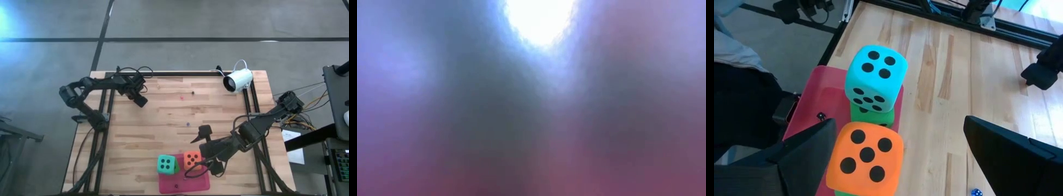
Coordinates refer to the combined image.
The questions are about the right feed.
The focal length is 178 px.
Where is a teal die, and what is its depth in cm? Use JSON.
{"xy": [876, 76], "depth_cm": 24.9}
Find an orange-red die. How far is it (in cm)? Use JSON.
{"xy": [867, 158], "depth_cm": 19.6}
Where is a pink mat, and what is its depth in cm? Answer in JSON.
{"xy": [820, 103], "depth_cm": 38.3}
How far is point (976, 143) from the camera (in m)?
0.10
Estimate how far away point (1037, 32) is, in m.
0.58
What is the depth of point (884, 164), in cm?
19.6
